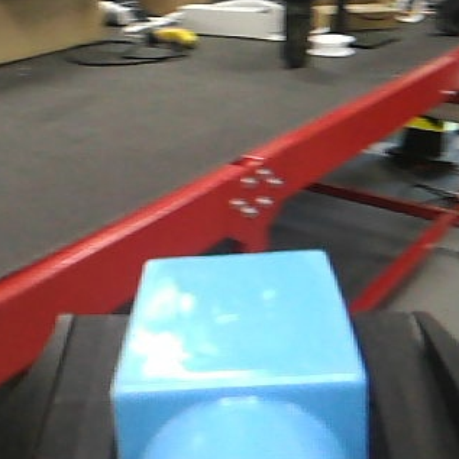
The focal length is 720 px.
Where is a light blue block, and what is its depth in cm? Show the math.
Pixel: (238, 390)
Opposite edges: (113, 400), (365, 395)
Apparent span = √((365 − 113)² + (400 − 395)²) = 252 px
Actual span ≈ 3.1 cm
Depth = focal length × actual span ÷ apparent span = 720 × 3.1 ÷ 252 = 8.9 cm
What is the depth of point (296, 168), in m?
1.189
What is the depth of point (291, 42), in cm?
162.0
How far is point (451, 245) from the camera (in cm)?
231.9
